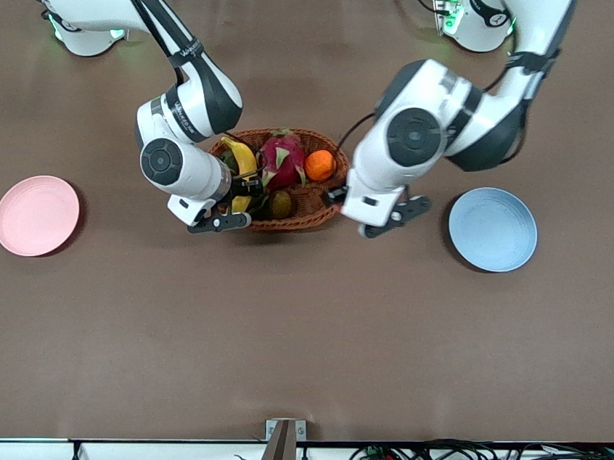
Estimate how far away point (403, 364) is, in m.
1.00
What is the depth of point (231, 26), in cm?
131.5
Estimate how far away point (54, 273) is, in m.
1.09
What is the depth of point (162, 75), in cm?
127.3
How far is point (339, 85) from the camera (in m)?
1.25
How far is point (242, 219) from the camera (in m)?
0.87
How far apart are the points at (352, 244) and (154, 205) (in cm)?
48.3
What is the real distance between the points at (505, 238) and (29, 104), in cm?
123.5
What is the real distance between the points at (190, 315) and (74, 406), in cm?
29.1
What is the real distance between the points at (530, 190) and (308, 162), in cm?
54.1
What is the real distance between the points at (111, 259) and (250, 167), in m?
0.39
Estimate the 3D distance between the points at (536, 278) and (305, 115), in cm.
66.6
